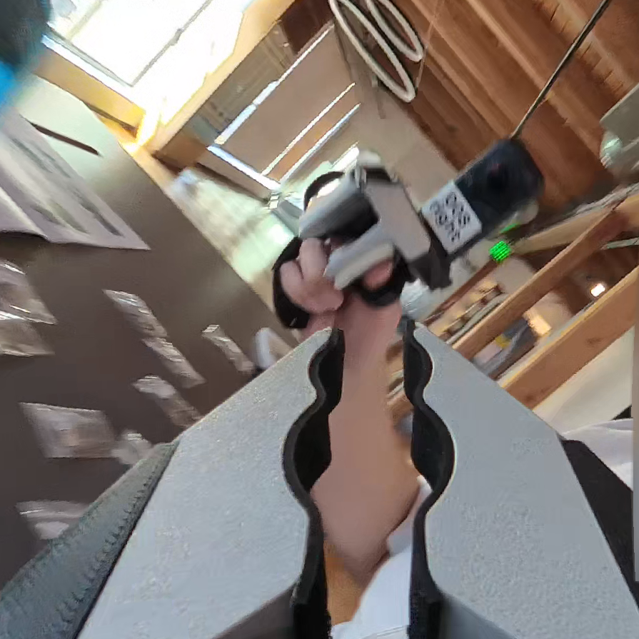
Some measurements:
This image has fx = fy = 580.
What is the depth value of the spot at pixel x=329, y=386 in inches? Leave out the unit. 4.9
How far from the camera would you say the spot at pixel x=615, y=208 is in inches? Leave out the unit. 183.3
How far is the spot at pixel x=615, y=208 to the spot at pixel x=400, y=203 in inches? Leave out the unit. 199.9
